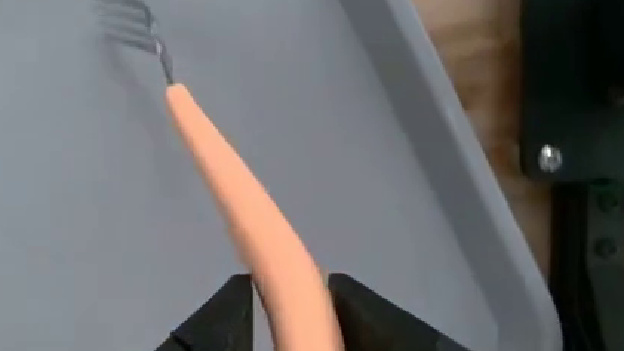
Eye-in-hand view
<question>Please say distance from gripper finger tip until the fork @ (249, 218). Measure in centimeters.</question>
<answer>2.0 cm</answer>
